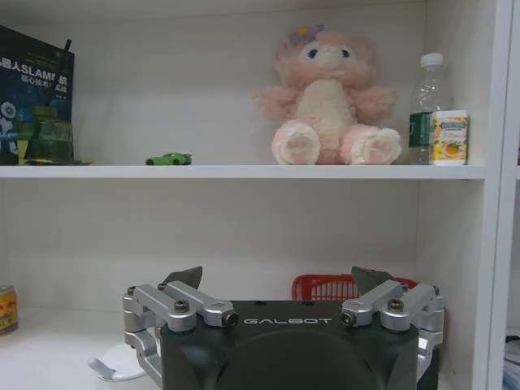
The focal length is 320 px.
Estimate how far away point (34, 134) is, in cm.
61.8
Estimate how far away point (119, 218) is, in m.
0.74
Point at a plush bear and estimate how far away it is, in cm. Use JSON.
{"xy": [325, 97], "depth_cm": 54.7}
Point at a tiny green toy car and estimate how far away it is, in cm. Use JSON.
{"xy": [168, 158], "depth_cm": 56.2}
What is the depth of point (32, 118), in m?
0.65
